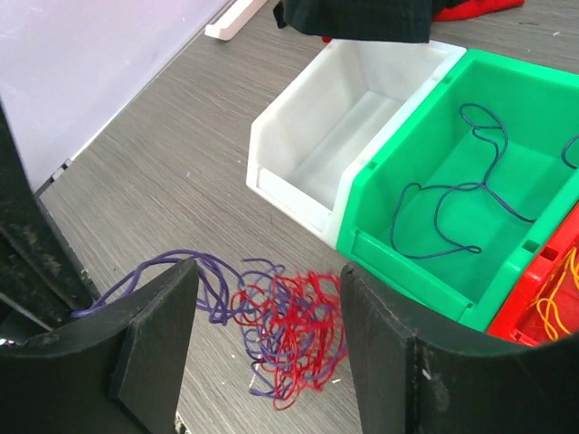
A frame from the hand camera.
Keeping the gripper fixed, to line up with it the red bin @ (521, 307) would have to be pushed in this view to the left.
direction to move the white bin @ (293, 194) to reach the red bin @ (521, 307), left or right: right
Compared with the red bin @ (521, 307), the white bin @ (293, 194) is, in distance from the camera, farther.
For the white bin @ (293, 194) versus the red bin @ (521, 307) in the camera frame, the vertical direction is up.
